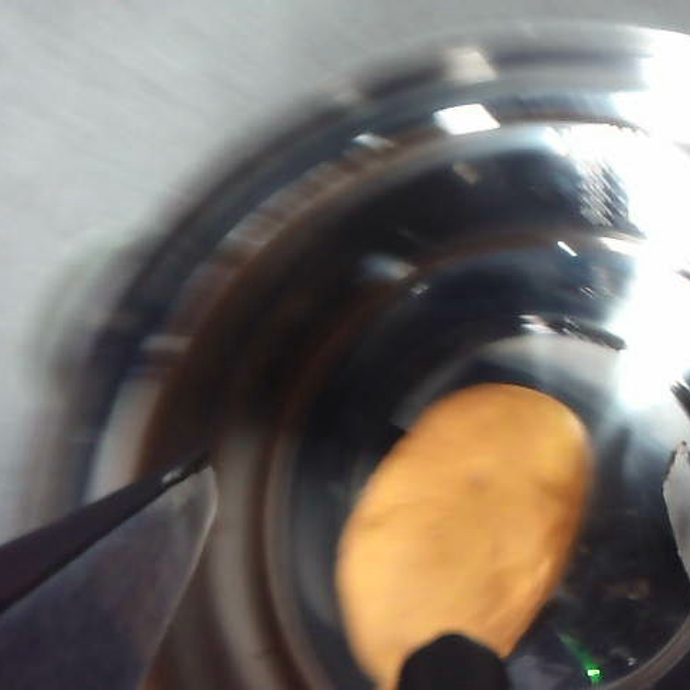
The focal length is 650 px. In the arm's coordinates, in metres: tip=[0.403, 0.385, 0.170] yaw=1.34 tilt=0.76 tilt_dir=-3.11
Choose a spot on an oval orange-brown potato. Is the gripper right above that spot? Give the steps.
Oval orange-brown potato: pixel (467, 532)
Going straight down, the gripper lands at: (476, 493)
Gap right in the image: about -0.003 m
Gap up in the image: about -0.010 m
Image right, in the arm's axes = (cos(yaw), sin(yaw)) = (cos(1.34), sin(1.34)) = (0.229, 0.973)
Image up, in the arm's axes = (-sin(yaw), cos(yaw)) = (-0.973, 0.229)
Move = gap right * image right + gap up * image up = -0.003 * (0.229, 0.973) + (-0.010) * (-0.973, 0.229) = (0.009, -0.005) m
Goal = tip + move = (0.403, 0.385) + (0.009, -0.005) = (0.412, 0.380) m
Distance to move = sqrt(0.009^2 + (-0.005)^2) = 0.010 m
Lined up (within 0.02 m)? 0.010 < 0.02, so yes
